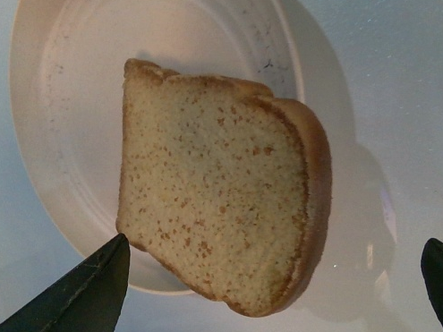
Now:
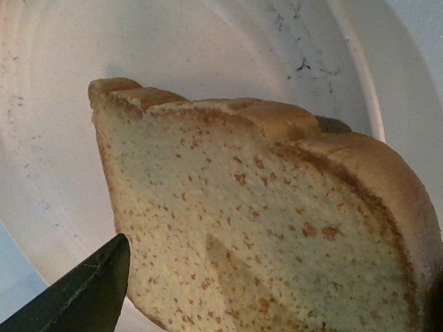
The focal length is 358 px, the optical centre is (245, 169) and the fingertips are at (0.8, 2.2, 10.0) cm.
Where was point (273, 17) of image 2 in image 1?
[254, 32]
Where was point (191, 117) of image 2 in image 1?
[196, 82]
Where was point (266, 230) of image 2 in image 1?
[231, 155]
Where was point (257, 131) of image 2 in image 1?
[235, 90]
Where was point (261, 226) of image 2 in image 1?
[229, 153]
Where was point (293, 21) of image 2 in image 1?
[266, 35]
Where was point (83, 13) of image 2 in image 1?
[127, 12]
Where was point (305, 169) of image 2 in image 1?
[259, 111]
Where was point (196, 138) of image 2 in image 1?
[197, 96]
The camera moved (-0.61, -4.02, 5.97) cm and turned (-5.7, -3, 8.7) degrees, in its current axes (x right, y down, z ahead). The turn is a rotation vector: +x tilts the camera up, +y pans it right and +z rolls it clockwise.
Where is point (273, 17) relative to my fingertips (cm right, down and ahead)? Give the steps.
Same point in image 1: (254, 32)
Lens distortion: small
With the camera's turn undone = (254, 32) rotated by (5.7, 3, -8.7) degrees = (249, -12)
Parallax in y = -12 - 17 = -29 px
Pixels from centre = -12 - 169 = -181 px
Depth = (focal length * move down - pixels from centre * move ahead) / parallax = (358 * (-4.02) - (-181) * 5.97) / (-29) = (-1439.16 - (-1080.57)) / (-29) = -358.59 / (-29) = 12.4 cm
Right of the camera = (x - centre x) * depth / focal length = (273 - 245) * 12.4 / 358 = 1.0 cm
Down from the camera = (y - centre y) * depth / focal length = (17 - 169) * 12.4 / 358 = -5.3 cm
Offset = (right, down, depth) - fingertips = (1.0, -5.3, 12.4) - (0.8, 2.2, 10.0) = (0.2, -7.5, 2.4) cm
If I closed now, would that point be between the fingertips? no
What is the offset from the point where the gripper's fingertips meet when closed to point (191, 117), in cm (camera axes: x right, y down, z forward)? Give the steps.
Same point in image 1: (196, 82)
Lens distortion: small
With the camera's turn undone = (196, 82) rotated by (5.7, 3, -8.7) degrees = (198, 51)
Parallax in y = 51 - 117 = -66 px
Pixels from centre = 51 - 169 = -118 px
Depth = (focal length * move down - pixels from centre * move ahead) / parallax = (358 * (-4.02) - (-118) * 5.97) / (-66) = (-1439.16 - (-704.46)) / (-66) = -734.7 / (-66) = 11.1 cm
Right of the camera = (x - centre x) * depth / focal length = (191 - 245) * 11.1 / 358 = -1.7 cm
Down from the camera = (y - centre y) * depth / focal length = (117 - 169) * 11.1 / 358 = -1.6 cm
Offset = (right, down, depth) - fingertips = (-1.7, -1.6, 11.1) - (0.8, 2.2, 10.0) = (-2.5, -3.8, 1.1) cm
If I closed now, would that point be between the fingertips? no
